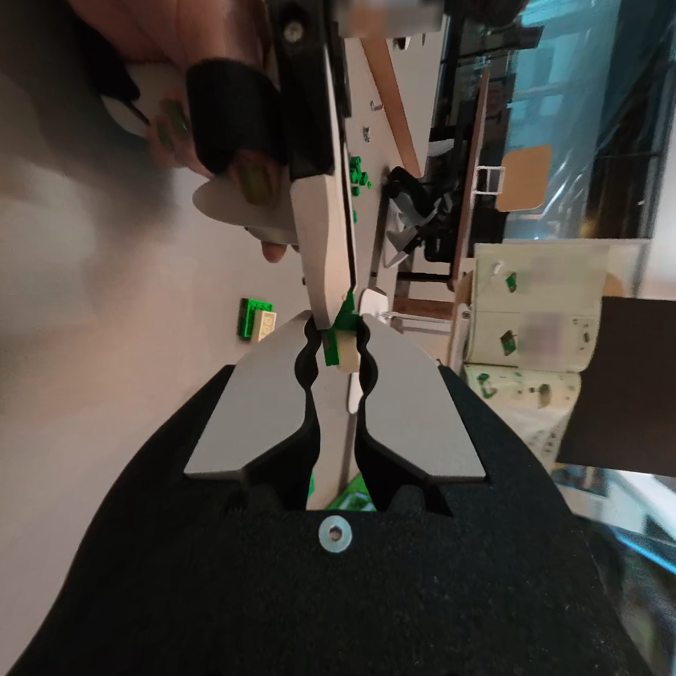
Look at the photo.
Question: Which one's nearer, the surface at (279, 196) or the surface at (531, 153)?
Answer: the surface at (279, 196)

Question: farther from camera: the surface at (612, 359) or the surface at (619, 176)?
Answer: the surface at (619, 176)

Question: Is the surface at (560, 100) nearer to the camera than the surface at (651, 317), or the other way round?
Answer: the surface at (651, 317)

